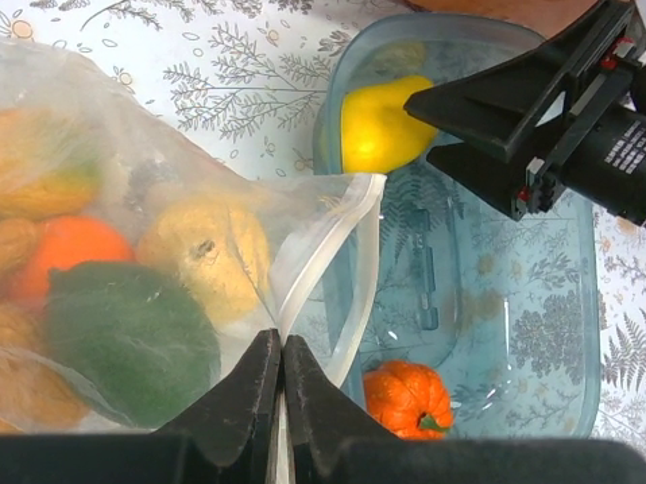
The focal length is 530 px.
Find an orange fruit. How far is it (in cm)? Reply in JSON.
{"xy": [73, 240], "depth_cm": 25.1}
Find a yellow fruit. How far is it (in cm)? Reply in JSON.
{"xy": [382, 139], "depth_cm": 36.7}
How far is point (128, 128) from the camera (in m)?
0.31
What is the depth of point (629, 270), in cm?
60.6
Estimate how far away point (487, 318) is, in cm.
49.9
